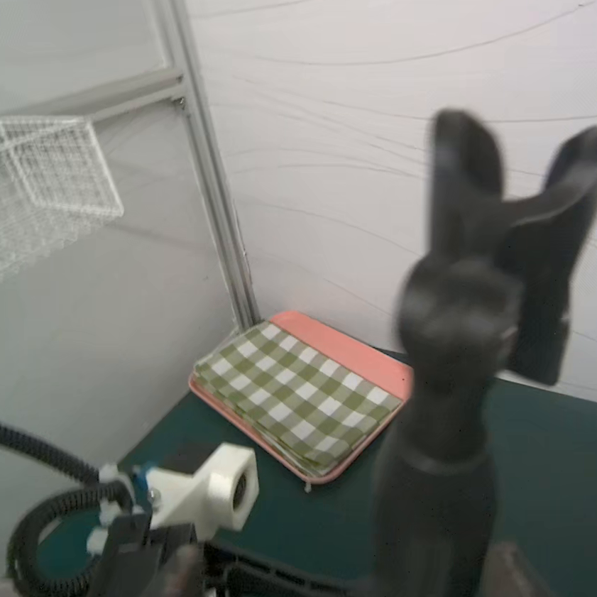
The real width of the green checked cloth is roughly 15.1 centimeters.
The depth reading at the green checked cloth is 66.6 centimeters.
